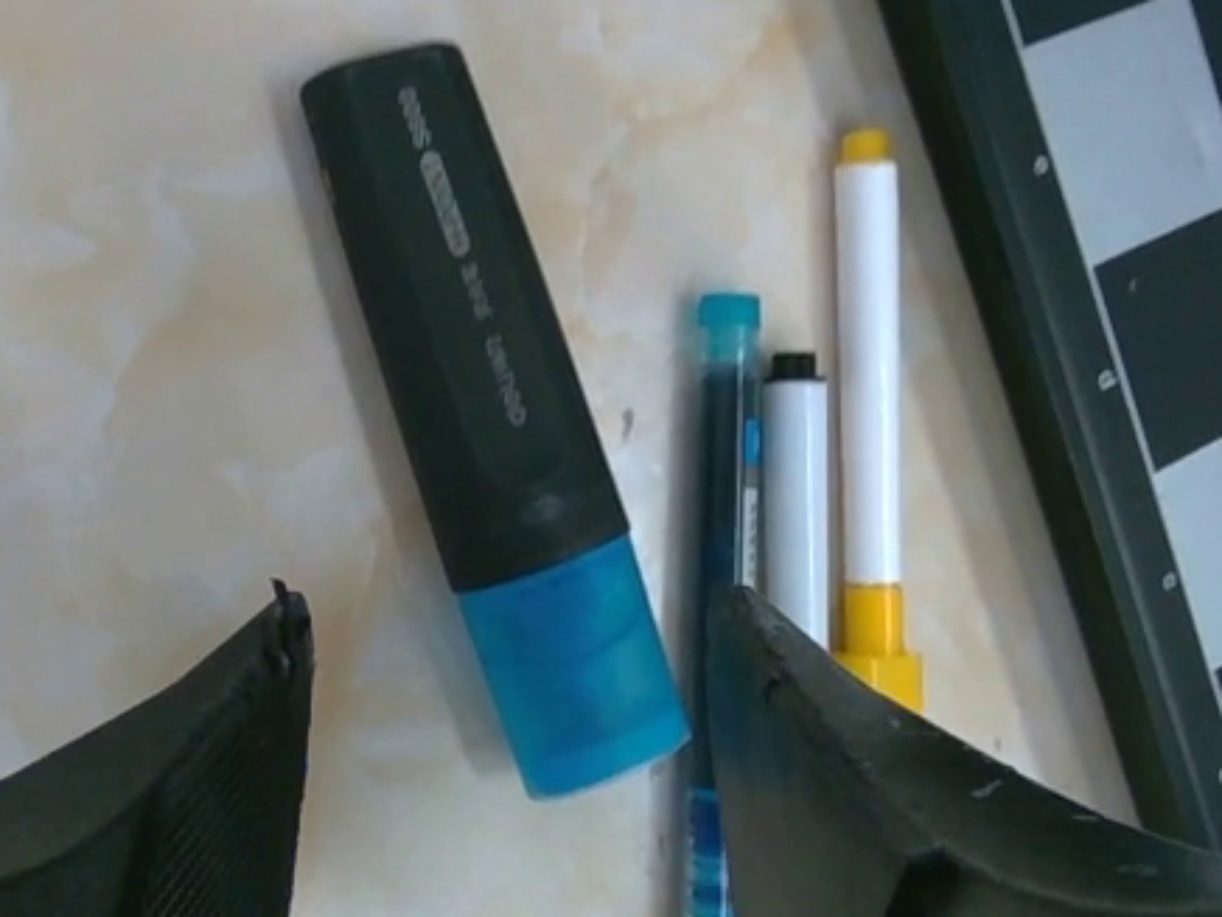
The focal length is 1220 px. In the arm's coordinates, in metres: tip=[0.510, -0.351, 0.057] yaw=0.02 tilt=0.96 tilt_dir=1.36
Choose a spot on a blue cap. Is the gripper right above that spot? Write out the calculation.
Blue cap: at (561, 626)
Going straight down, the gripper lands at: (477, 608)
Offset right in the picture ≈ 0.011 m
Offset up in the picture ≈ -0.002 m
Picture right, in the arm's axes = (cos(yaw), sin(yaw)) = (cos(0.02), sin(0.02)) = (1.000, 0.020)
Picture up, in the arm's axes = (-sin(yaw), cos(yaw)) = (-0.020, 1.000)
Move = offset right * picture right + offset up * picture up = 0.011 * (1.000, 0.020) + (-0.002) * (-0.020, 1.000) = (0.011, -0.002) m
New position = tip + move = (0.510, -0.351) + (0.011, -0.002) = (0.521, -0.353) m
Distance to move = sqrt(0.011^2 + (-0.002)^2) = 0.011 m
Lined up (within 0.02 m)? 0.011 < 0.02, so yes
